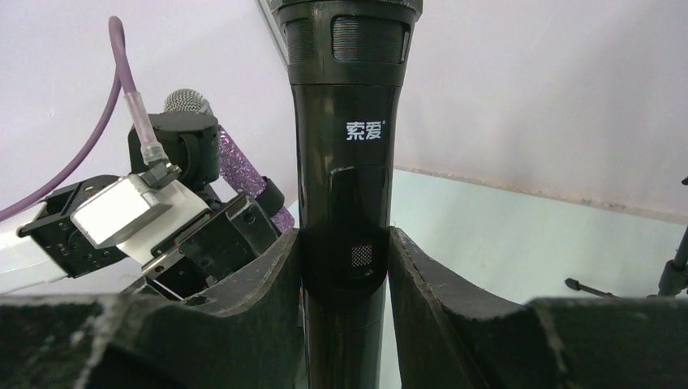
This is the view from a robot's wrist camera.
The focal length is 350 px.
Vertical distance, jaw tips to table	42.4 cm.
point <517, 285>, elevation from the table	0.0 cm.
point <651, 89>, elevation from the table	21.7 cm.
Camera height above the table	52.5 cm.
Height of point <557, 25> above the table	32.0 cm.
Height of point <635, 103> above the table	19.6 cm.
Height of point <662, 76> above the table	23.7 cm.
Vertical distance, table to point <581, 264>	0.0 cm.
